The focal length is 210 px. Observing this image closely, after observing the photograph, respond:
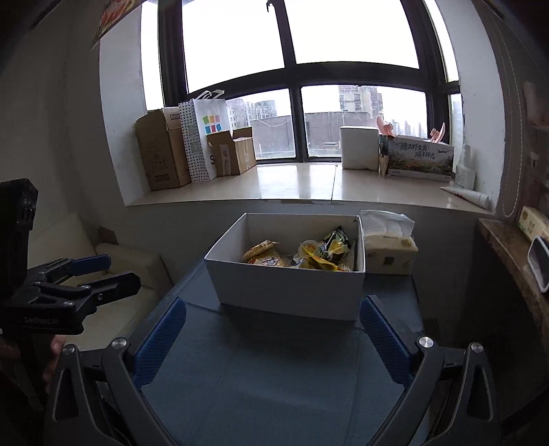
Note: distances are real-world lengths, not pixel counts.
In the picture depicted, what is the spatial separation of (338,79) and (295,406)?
116.5 centimetres

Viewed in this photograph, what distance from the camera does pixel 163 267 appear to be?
93.5 centimetres

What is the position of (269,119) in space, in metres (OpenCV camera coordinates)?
(-0.005, -0.630, 0.999)

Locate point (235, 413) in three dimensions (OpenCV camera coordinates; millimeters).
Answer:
(-51, 259, 227)

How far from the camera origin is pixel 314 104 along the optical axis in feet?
2.932

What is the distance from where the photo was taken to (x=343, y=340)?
321 millimetres

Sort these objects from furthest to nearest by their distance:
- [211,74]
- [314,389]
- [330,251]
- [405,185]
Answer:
[211,74]
[405,185]
[330,251]
[314,389]

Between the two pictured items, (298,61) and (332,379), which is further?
(298,61)

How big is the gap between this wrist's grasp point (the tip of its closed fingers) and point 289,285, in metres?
0.226

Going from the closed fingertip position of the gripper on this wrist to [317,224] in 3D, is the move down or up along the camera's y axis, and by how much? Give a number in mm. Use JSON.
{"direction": "up", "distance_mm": 68}

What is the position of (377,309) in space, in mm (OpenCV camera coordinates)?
(53, 36, 91)

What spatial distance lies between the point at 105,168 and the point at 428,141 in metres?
1.418

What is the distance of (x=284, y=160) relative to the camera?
1.070 meters

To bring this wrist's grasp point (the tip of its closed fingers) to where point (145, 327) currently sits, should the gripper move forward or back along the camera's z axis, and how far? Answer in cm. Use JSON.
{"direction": "back", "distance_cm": 5.2}

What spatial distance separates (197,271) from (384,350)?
535 mm

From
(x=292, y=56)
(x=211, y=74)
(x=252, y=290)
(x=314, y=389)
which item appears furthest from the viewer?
(x=211, y=74)

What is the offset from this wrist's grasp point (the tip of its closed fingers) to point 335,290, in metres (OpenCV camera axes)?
(0.105, 0.050, 0.197)

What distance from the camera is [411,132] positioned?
0.794 metres

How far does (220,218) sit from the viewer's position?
0.681 m

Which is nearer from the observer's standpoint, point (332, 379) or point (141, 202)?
point (332, 379)

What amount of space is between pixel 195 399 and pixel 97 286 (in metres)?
0.262

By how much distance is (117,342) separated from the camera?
0.204ft

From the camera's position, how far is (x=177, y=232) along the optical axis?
785 millimetres

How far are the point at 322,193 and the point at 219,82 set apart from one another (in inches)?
36.93

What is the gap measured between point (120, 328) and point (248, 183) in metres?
0.823

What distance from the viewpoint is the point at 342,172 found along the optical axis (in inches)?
30.94

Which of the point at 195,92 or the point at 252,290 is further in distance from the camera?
the point at 195,92
